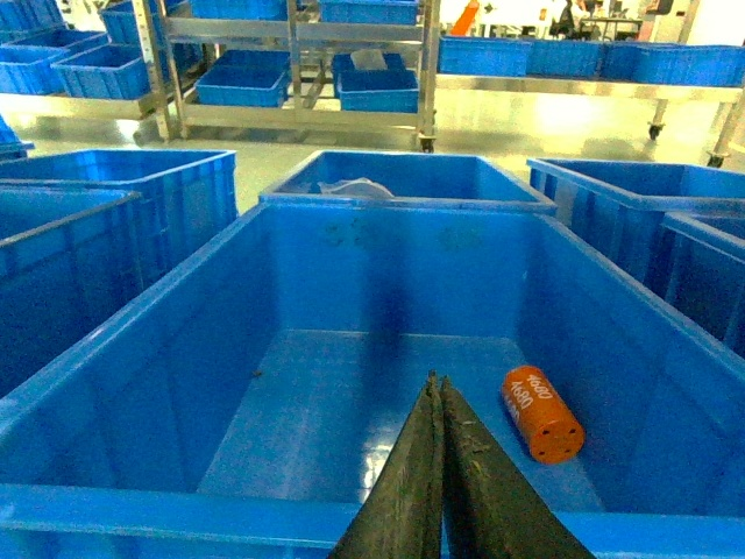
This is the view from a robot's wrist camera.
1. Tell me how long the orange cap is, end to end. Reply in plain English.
At full length, the orange cap measures close to 8.6cm.
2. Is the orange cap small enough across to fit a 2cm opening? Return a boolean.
False
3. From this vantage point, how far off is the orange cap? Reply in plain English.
The orange cap has a depth from the camera of 37.0cm.
